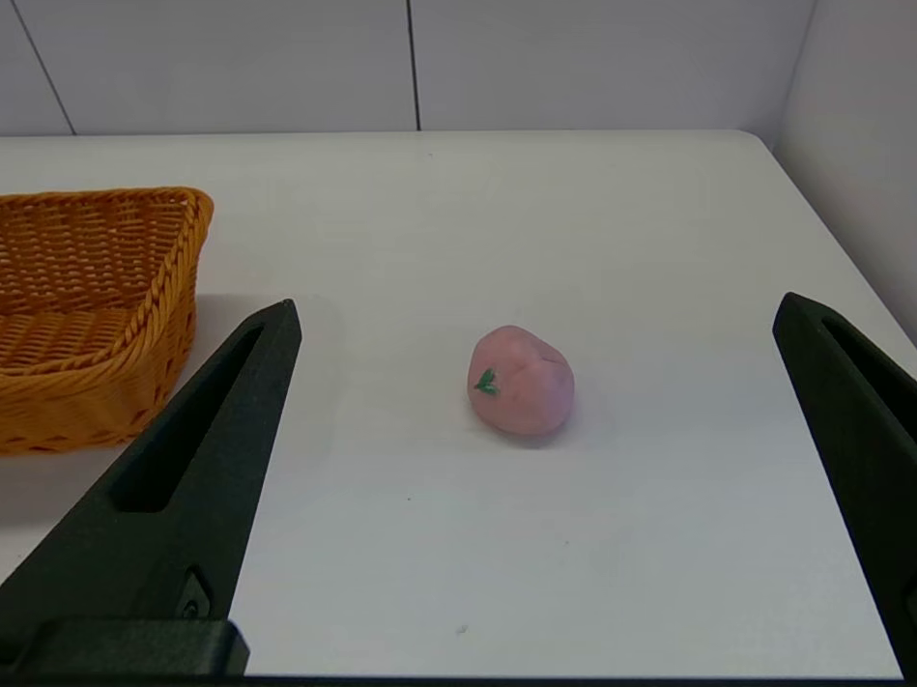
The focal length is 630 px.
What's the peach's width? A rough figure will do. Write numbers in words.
six centimetres

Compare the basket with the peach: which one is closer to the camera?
the peach

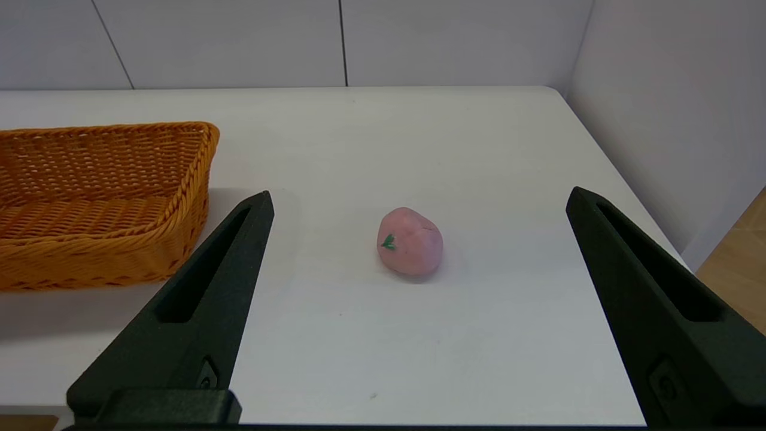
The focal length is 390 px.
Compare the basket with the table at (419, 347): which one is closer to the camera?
the table

